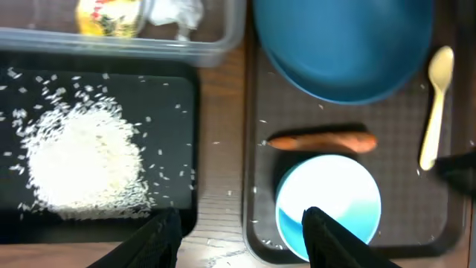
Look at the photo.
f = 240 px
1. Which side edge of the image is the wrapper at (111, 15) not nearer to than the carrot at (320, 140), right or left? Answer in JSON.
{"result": "right"}
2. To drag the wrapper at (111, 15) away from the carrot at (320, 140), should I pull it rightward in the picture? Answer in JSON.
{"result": "no"}
